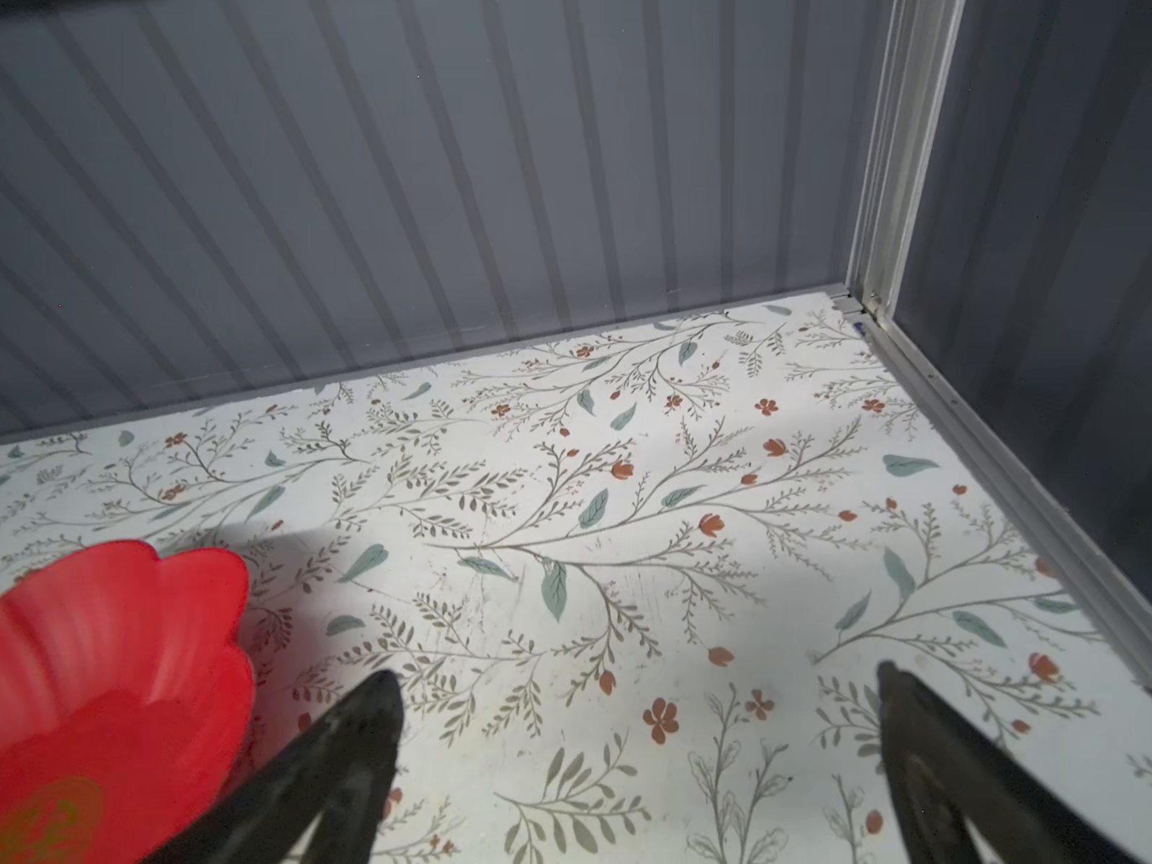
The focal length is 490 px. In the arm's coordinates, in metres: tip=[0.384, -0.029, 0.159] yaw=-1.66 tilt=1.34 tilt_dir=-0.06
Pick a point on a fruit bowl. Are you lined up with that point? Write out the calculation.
Fruit bowl: pixel (114, 667)
Going straight down, the gripper lands: below the image
Offset right in the image ≈ -0.312 m
Offset up in the image ≈ 0.086 m
Image right, in the arm's axes = (cos(yaw), sin(yaw)) = (cos(-1.66), sin(-1.66)) = (-0.089, -0.996)
Image up, in the arm's axes = (-sin(yaw), cos(yaw)) = (0.996, -0.089)
Move = offset right · image right + offset up · image up = -0.312 · (-0.089, -0.996) + 0.086 · (0.996, -0.089) = (0.113, 0.303) m
New position = tip + move = (0.384, -0.029) + (0.113, 0.303) = (0.497, 0.274) m
Distance to move = √(0.113² + 0.303²) = 0.323 m
Lined up (within 0.02 m)? 0.323 ≥ 0.02, so no
